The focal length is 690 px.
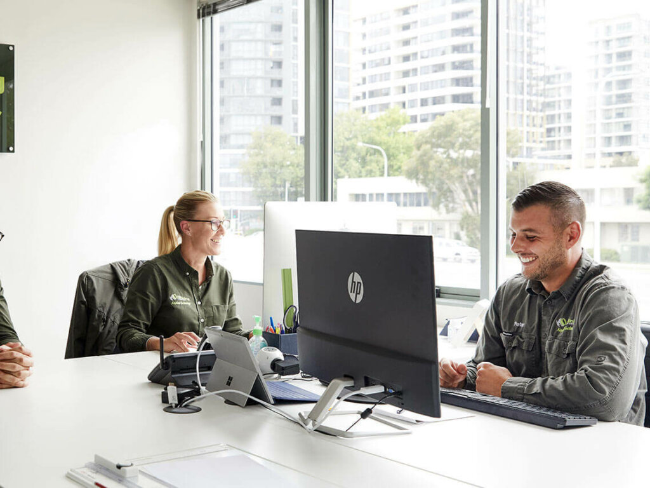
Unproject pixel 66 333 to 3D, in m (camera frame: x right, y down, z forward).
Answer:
(-1.56, 0.54, 4.19)

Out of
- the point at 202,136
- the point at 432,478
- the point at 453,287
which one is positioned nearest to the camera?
the point at 432,478

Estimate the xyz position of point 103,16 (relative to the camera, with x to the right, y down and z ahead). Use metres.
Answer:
(-1.39, -1.42, 4.35)

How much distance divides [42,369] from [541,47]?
7.56 ft

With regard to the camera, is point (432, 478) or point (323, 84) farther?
point (323, 84)

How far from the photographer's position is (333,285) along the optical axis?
1.61 m

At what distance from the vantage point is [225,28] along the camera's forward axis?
4664 millimetres

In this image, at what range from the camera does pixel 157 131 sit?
4613 mm

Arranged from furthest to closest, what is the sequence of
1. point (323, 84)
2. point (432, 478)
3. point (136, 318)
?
point (323, 84) > point (136, 318) > point (432, 478)

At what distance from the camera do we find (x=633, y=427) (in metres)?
1.57

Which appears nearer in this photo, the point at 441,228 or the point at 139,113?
the point at 441,228

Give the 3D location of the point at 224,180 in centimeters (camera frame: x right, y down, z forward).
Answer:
(-68, -43, 471)

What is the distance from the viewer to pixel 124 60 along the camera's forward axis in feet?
14.6

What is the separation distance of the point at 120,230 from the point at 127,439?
10.3ft

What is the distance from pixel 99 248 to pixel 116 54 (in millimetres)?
1237

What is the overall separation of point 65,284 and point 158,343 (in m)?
1.94

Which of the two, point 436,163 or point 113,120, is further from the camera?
point 113,120

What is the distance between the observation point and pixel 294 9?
4.14 meters

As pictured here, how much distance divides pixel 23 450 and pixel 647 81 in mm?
2409

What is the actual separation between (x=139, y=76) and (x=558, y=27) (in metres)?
2.73

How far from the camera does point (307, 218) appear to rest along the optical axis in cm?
224

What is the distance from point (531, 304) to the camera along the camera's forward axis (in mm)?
2064

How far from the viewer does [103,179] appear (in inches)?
171
